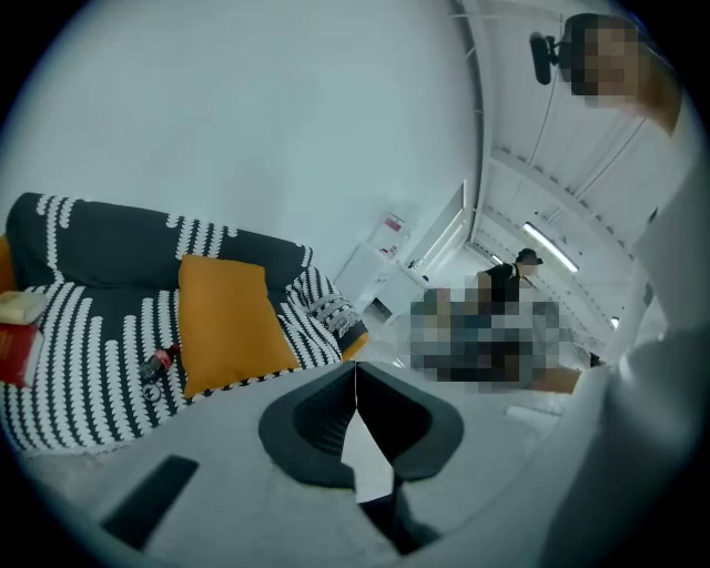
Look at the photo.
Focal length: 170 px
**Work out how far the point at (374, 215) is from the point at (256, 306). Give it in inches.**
44.0

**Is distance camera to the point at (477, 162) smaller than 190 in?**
yes

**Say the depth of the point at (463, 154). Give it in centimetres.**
165.3

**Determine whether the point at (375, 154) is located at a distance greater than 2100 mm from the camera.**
no

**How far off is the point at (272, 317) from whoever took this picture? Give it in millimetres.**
634

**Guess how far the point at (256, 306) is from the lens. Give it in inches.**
23.8

